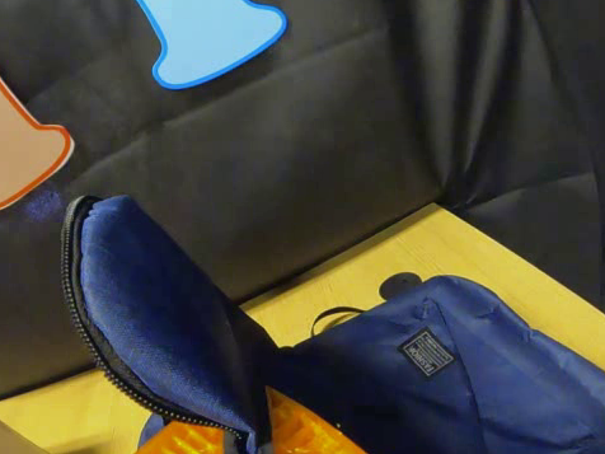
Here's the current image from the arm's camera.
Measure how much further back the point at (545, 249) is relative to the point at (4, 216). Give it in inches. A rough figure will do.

3 inches

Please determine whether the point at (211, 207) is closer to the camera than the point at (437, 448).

No

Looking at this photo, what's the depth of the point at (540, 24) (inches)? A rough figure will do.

17 inches

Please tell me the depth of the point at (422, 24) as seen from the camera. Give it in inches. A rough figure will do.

17 inches

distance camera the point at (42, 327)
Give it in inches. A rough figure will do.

18 inches

